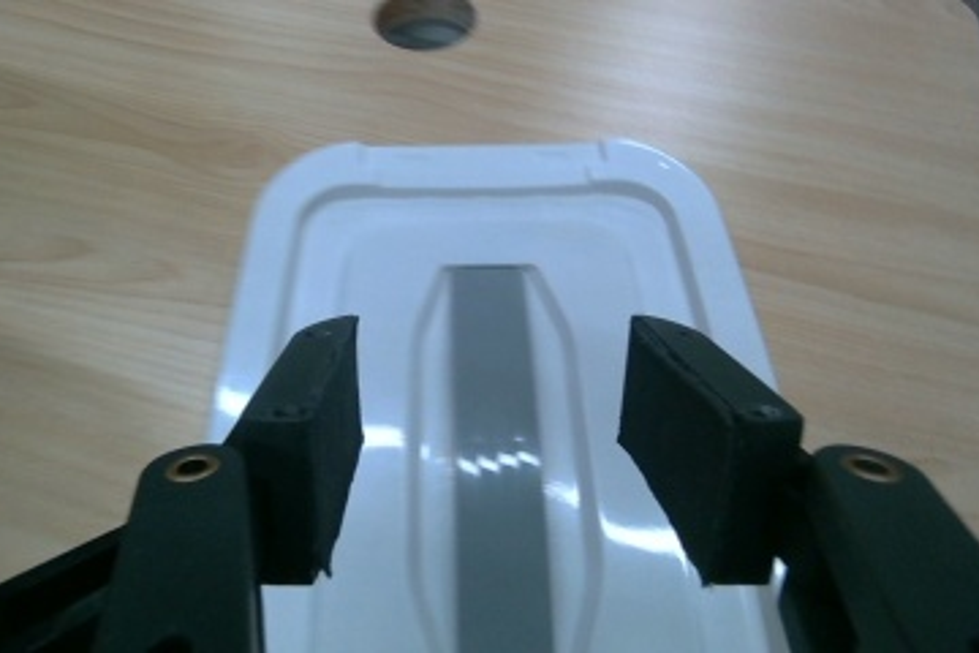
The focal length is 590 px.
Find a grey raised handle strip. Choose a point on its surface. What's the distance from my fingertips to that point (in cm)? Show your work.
Where the fingertips would meet: at (491, 360), depth: about 11.2 cm
Grey raised handle strip: at (496, 395), depth: about 18.2 cm
Forward = object depth - fingertip depth = 18.2 - 11.2 = 7.0 cm
Right of the fingertips: about 0.7 cm
Down from the fingertips: about 1.5 cm
Straight-line distance = sqrt(forward^2 + right^2 + down^2) = sqrt(7.0^2 + 0.7^2 + 1.5^2) = 7.2 cm
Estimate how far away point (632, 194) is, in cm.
22.2
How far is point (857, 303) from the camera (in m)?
0.203
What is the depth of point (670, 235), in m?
0.216
